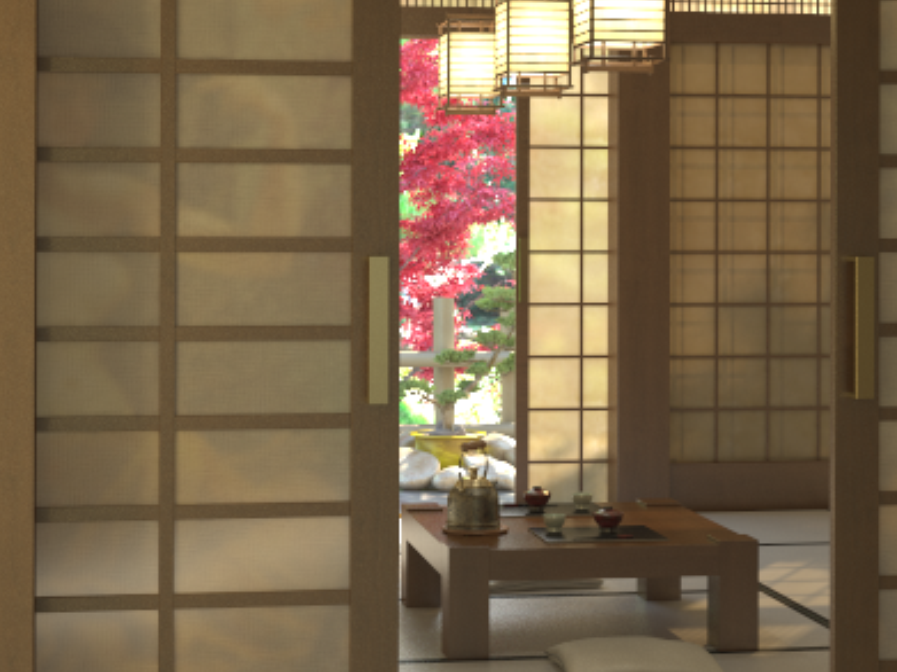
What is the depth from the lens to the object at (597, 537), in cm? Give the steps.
Edge pixels: (530, 534), (659, 532)
Physical span parallel to the image plane ≈ 42.0 cm
Apparent span = √((659 − 530)² + (534 − 532)²) = 129 px
Focal length ≈ 2030 px
Distance = focal length × physical span ÷ apparent span = 2030 × 42.0 ÷ 129 = 660.9 cm
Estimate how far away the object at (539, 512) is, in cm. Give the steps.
Edge pixels: (499, 510), (589, 514)
Physical span parallel to the image plane ≈ 31.5 cm
Apparent span = √((589 − 499)² + (514 − 510)²) = 90 px
Distance = focal length × physical span ÷ apparent span = 2030 × 31.5 ÷ 90 = 710.5 cm
